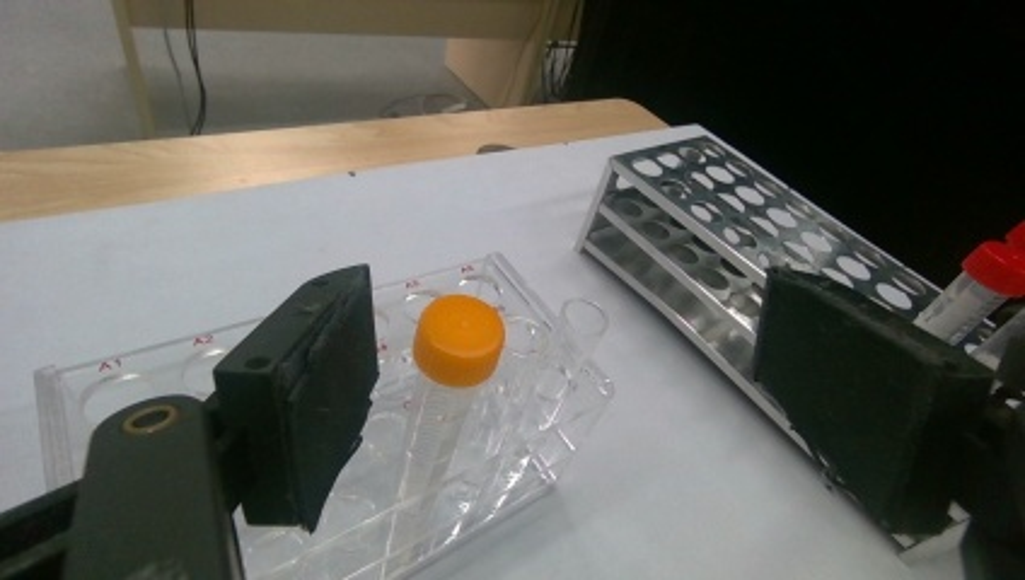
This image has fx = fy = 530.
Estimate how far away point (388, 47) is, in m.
2.27
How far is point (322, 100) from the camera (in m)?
1.80
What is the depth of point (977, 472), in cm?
6.2
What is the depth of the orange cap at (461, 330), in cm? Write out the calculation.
Actual size ≈ 2.2 cm
Edges: (444, 382), (473, 297)
Size in pixels = √((473 - 444)² + (382 - 297)²) = 90 px
Depth = focal length × actual size / size in pixels = 530 × 2.2 / 90 = 13.0 cm
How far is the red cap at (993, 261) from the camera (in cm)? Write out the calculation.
Actual size ≈ 1.7 cm
Edges: (993, 242), (993, 288)
Size in pixels = 288 - 242 = 46 px
Depth = focal length × actual size / size in pixels = 530 × 1.7 / 46 = 19.6 cm
